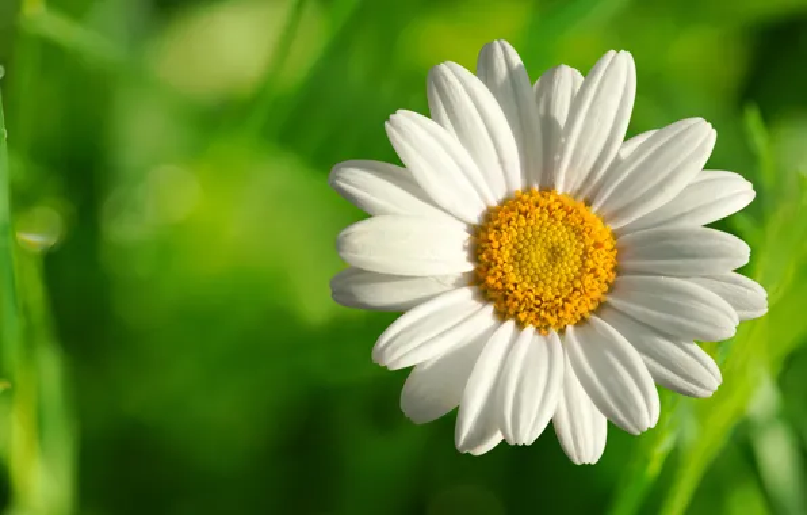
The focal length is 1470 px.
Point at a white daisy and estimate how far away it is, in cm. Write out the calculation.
Pixel: (546, 252)
Endpoints: (343, 163), (725, 338)
Apparent span = √((725 − 343)² + (338 − 163)²) = 420 px
True span ≈ 4.3 cm
Depth = focal length × true span / apparent span = 1470 × 4.3 / 420 = 15.1 cm
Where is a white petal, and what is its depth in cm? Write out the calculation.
Pixel: (513, 103)
Endpoints: (494, 41), (539, 183)
Apparent span = √((539 − 494)² + (183 − 41)²) = 149 px
True span ≈ 1.6 cm
Depth = focal length × true span / apparent span = 1470 × 1.6 / 149 = 15.8 cm
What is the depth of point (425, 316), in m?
0.15
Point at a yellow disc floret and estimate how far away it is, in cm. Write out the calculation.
Pixel: (544, 259)
Endpoints: (481, 224), (604, 293)
Apparent span = √((604 − 481)² + (293 − 224)²) = 141 px
True span ≈ 1.5 cm
Depth = focal length × true span / apparent span = 1470 × 1.5 / 141 = 15.6 cm
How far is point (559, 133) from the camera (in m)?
0.16
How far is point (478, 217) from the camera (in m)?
0.16
